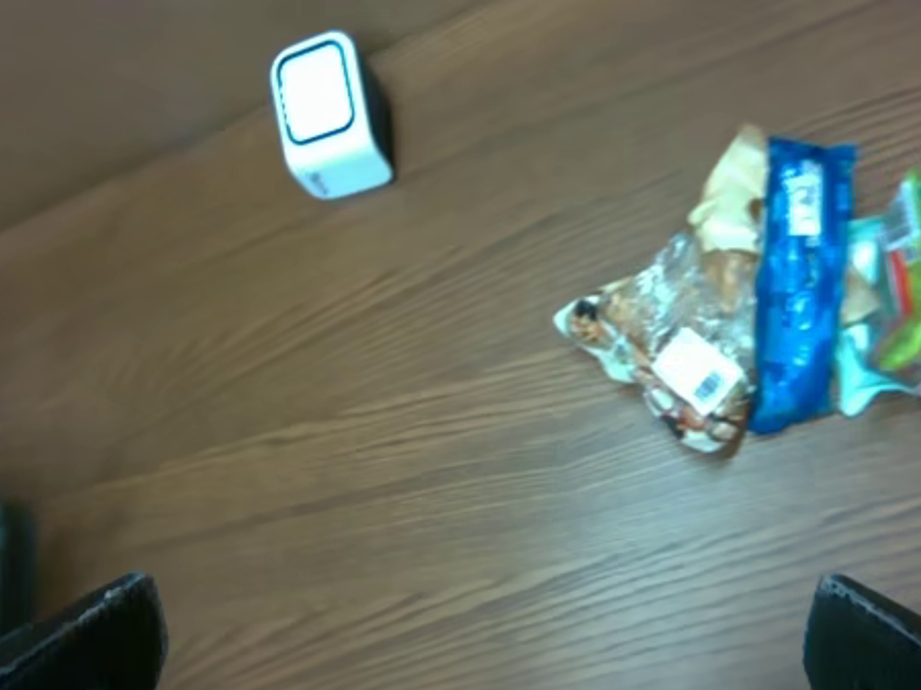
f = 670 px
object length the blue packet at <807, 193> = 0.180 m.
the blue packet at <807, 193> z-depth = 0.412 m.
